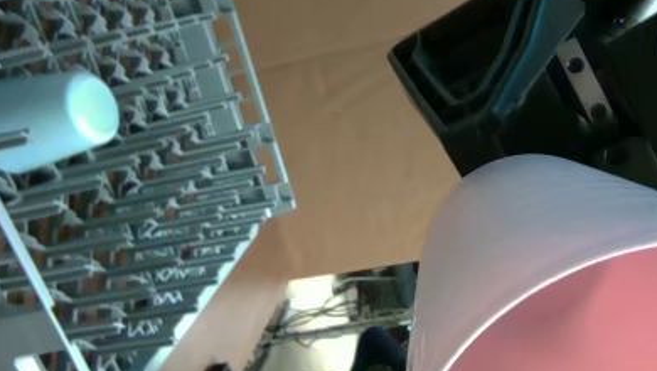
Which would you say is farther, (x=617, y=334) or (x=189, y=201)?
(x=189, y=201)

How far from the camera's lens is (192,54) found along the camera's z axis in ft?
2.557

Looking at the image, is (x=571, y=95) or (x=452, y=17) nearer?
(x=452, y=17)

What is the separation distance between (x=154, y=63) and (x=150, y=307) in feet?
1.018

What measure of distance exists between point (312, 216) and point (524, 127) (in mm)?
826

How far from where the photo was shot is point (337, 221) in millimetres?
1019

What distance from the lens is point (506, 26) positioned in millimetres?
171

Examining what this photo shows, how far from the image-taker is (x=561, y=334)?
5.00 inches

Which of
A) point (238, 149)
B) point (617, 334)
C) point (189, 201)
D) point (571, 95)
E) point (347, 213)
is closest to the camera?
point (617, 334)

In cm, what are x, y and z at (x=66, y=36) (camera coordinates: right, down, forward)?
(-25.2, -14.5, 57.1)

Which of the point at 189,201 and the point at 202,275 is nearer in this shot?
the point at 202,275

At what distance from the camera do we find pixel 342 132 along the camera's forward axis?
37.64 inches

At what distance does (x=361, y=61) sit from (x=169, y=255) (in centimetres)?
45.8

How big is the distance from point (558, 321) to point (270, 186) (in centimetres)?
72.0

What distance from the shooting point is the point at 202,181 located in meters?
0.752

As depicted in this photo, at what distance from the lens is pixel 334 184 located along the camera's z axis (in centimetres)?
99.5

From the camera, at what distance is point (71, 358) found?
1.287 feet

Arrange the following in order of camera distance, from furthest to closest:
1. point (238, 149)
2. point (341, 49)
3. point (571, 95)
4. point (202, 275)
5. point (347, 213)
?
point (347, 213)
point (341, 49)
point (238, 149)
point (202, 275)
point (571, 95)

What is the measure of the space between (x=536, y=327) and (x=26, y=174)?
47.6cm

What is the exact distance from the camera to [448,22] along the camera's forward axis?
7.05 inches

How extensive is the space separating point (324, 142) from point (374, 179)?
110 mm

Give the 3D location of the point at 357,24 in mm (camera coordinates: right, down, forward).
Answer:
(50, -258, 886)

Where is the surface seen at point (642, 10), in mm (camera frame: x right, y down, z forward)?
(140, -78, 229)
